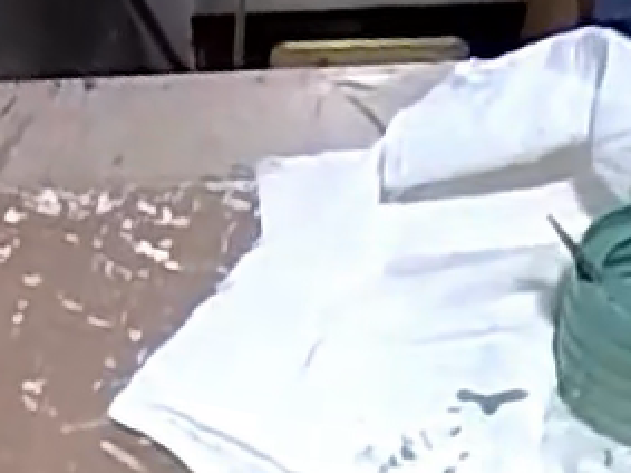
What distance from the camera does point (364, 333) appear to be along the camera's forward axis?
512mm

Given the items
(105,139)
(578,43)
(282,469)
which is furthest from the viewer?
(105,139)

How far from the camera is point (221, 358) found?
1.662ft

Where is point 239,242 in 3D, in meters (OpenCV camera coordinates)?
(-0.032, 0.002, 0.565)

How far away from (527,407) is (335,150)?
0.181 meters

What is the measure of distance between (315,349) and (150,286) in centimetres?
8.3

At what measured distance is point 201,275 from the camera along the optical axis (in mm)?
551

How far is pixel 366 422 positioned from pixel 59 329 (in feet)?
0.446

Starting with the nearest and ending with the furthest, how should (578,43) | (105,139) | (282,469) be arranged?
(282,469)
(578,43)
(105,139)

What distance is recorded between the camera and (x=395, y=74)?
2.135ft

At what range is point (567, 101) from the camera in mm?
516

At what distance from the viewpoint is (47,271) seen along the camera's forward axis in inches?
21.88

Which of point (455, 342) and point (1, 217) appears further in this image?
point (1, 217)

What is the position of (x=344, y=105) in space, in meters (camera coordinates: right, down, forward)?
(0.014, -0.064, 0.651)

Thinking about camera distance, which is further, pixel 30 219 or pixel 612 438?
pixel 30 219

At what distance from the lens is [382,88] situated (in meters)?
0.651

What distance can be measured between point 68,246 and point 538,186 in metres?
0.199

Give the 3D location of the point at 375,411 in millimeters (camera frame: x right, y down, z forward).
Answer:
(22, 64, 488)

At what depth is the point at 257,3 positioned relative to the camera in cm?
170.4

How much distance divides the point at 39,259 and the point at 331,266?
12.6 cm

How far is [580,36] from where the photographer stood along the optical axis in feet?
1.763

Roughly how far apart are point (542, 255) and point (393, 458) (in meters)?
0.105
